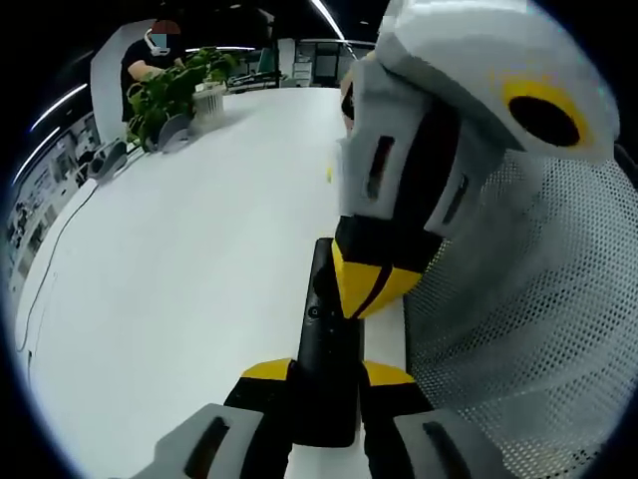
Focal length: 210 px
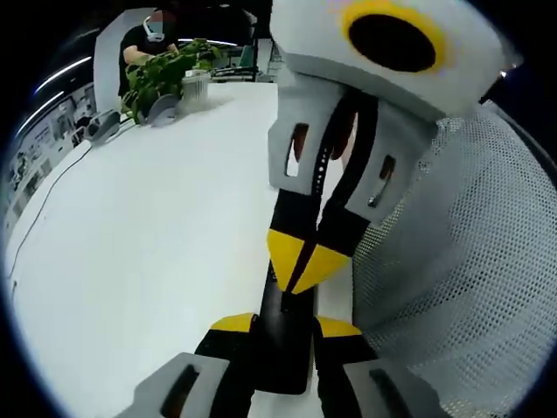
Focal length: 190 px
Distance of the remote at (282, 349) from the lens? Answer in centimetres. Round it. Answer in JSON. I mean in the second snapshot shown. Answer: {"value_cm": 9}
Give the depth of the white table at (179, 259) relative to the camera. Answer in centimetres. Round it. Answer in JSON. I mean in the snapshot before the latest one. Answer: {"value_cm": 16}
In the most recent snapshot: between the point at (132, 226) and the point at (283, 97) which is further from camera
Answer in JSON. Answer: {"value": "point at (132, 226)"}
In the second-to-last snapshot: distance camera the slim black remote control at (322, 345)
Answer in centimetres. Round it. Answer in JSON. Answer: {"value_cm": 12}
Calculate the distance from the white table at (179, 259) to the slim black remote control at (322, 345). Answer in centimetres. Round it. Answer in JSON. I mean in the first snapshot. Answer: {"value_cm": 16}
